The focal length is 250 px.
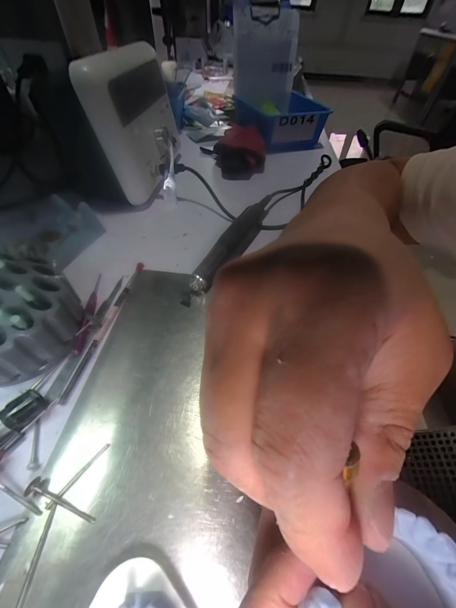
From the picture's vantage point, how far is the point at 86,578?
0.14 m

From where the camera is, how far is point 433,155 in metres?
0.24

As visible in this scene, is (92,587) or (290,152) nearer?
(92,587)

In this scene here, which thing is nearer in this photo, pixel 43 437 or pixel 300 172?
pixel 43 437

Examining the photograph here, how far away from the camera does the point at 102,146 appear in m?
0.30

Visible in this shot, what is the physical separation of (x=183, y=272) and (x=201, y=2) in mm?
1589

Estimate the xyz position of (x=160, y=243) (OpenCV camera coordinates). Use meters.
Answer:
(-0.086, -0.077, 0.321)

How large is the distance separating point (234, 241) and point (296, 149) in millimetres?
371

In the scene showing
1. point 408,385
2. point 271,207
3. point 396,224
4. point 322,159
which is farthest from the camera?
point 322,159

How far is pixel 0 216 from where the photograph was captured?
0.34 m

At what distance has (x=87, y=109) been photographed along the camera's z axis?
0.903ft

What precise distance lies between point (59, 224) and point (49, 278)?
0.14m

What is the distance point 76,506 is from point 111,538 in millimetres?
29

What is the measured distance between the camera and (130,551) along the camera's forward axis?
0.14 metres

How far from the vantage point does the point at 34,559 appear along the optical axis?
0.457 ft

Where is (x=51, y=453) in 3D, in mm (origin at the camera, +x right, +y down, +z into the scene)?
(-120, 102, 171)

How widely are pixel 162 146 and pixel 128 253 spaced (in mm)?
199

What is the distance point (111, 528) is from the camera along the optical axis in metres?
0.15

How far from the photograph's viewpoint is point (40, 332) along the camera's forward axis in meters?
0.19

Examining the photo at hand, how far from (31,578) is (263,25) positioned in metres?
0.86

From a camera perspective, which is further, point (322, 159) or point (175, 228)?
point (322, 159)

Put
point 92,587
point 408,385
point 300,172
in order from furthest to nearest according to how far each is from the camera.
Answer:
point 300,172 > point 92,587 > point 408,385

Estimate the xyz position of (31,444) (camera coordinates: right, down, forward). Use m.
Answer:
(-0.136, 0.098, 0.175)
